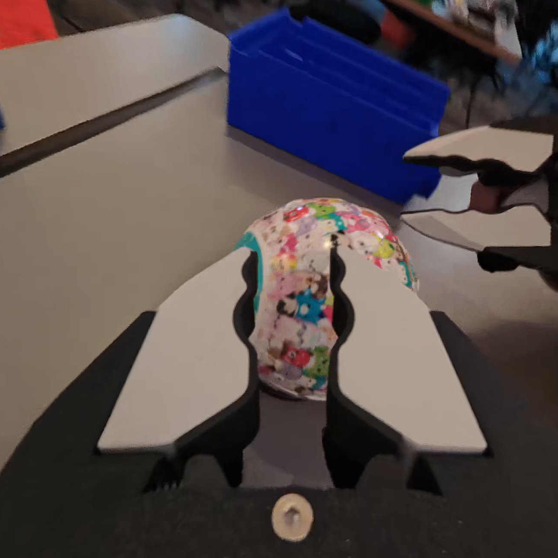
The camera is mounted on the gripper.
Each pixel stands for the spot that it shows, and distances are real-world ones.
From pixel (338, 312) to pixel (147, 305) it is 206 millimeters.
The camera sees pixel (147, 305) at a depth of 272 millimeters.
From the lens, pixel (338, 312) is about 104 millimeters away.
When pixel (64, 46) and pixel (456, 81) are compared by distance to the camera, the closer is pixel (64, 46).
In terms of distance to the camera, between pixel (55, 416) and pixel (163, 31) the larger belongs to pixel (163, 31).
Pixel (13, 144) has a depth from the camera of 337 millimeters.
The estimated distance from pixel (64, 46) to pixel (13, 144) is 226 millimeters.
